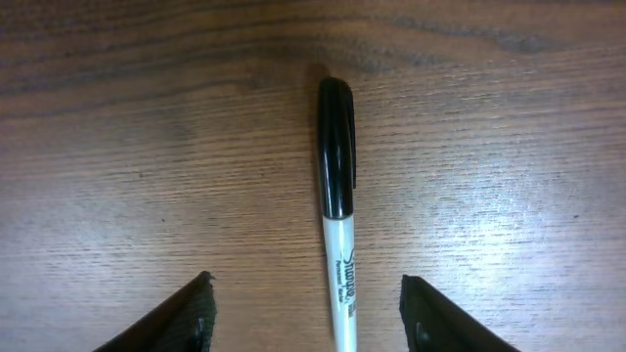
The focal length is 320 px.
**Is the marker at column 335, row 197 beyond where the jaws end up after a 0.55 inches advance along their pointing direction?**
yes

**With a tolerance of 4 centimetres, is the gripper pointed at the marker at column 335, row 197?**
yes

